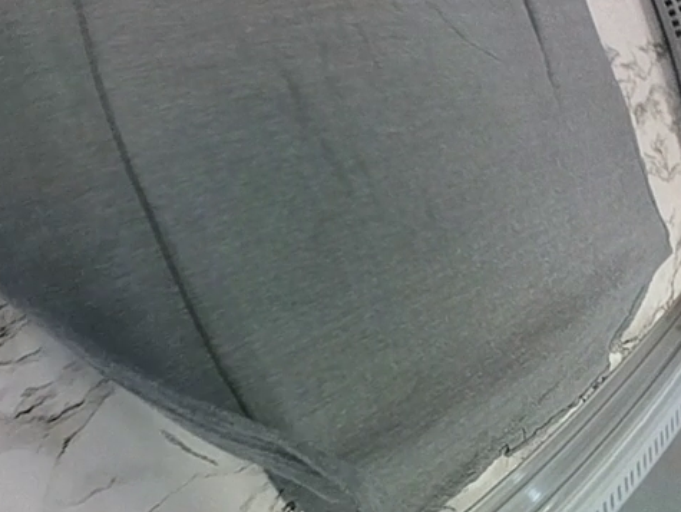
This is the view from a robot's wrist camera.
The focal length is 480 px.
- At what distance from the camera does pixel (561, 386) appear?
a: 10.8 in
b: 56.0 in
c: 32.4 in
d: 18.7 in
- a
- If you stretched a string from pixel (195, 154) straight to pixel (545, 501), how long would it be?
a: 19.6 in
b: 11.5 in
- b
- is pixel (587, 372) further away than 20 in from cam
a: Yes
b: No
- b
